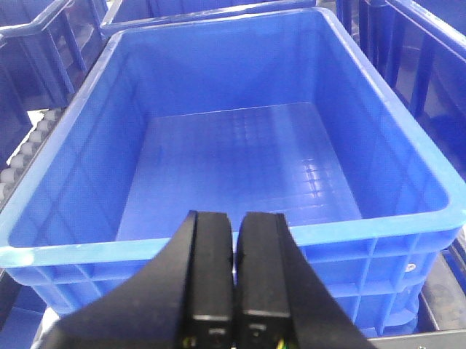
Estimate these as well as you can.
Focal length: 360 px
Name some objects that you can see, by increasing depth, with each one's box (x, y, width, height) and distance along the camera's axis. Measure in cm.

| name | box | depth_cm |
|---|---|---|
| blue plastic bin | [386, 0, 80, 180] | 48.1 |
| blue plastic bin | [336, 0, 59, 74] | 61.0 |
| blue plastic bin | [0, 8, 466, 327] | 61.3 |
| blue plastic bin | [0, 0, 106, 110] | 68.8 |

